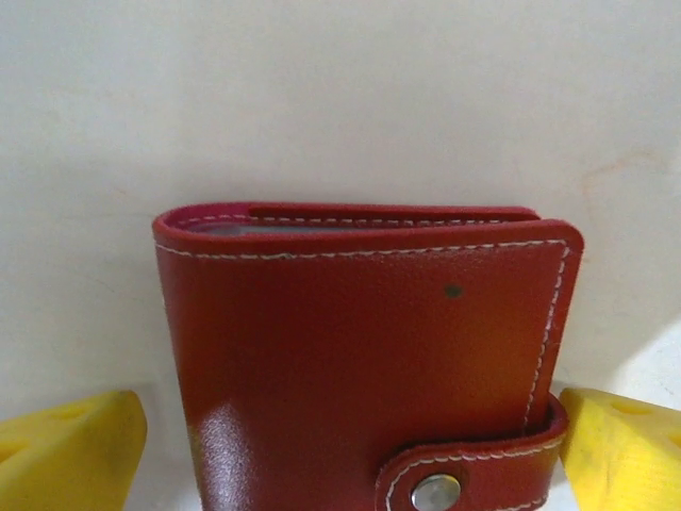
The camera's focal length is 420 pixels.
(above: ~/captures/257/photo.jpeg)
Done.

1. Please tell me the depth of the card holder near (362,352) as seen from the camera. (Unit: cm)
That's 7.1 centimeters.
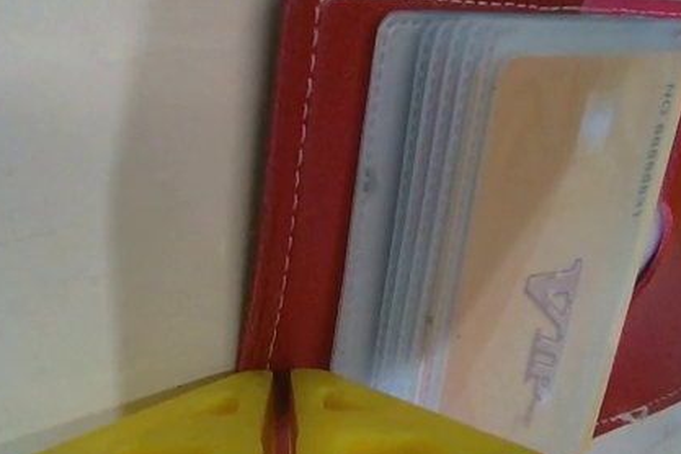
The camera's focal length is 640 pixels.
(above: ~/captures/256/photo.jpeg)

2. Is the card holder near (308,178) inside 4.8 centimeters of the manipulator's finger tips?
Yes
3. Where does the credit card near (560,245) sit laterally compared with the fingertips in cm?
Approximately 4.6 centimeters to the right.
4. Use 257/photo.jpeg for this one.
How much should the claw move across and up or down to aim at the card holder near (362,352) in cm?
I'd say 0.2 centimeters to the right and 2.6 centimeters up.
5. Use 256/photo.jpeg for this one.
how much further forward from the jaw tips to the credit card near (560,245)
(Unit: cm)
1.9 centimeters.
